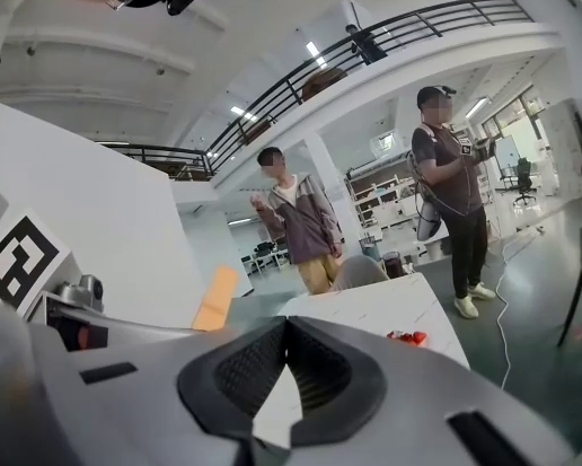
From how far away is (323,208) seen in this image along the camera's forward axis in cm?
124.9

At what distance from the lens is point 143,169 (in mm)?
1131

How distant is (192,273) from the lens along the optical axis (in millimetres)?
1268

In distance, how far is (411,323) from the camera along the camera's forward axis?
1.337 feet

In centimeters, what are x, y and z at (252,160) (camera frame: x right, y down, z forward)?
(-69.2, -130.1, 289.8)

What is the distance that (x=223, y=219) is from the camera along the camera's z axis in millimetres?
5014

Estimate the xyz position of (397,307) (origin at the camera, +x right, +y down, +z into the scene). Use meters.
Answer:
(0.369, 0.255, 0.511)

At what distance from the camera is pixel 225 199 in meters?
3.77

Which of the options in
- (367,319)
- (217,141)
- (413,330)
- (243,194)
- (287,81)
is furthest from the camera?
(243,194)

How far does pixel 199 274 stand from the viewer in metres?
1.33

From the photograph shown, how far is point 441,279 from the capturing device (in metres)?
1.56

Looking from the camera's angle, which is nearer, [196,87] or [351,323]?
[351,323]

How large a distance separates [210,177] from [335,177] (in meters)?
2.90

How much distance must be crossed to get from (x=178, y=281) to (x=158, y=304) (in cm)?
23.9

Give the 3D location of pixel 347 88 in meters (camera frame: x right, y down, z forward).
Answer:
(0.764, -1.908, 1.822)

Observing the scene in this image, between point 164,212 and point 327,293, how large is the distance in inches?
54.44

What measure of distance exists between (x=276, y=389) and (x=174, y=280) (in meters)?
1.12

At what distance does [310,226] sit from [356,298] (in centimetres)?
65.6

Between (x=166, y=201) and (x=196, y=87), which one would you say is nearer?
(x=166, y=201)

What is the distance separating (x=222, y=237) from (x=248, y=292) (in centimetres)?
183.0

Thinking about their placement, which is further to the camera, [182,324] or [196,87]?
[196,87]

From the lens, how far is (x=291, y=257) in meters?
1.28

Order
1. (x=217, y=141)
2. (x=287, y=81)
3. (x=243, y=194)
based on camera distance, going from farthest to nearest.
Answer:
(x=243, y=194) → (x=217, y=141) → (x=287, y=81)
